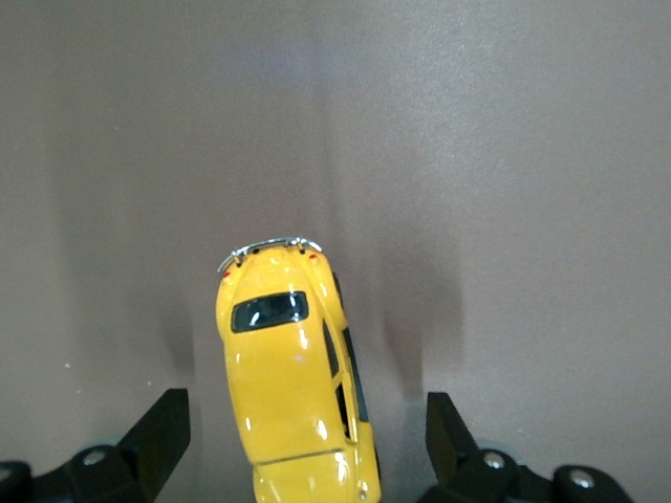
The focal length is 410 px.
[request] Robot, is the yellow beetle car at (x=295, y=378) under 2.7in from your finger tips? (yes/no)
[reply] Yes
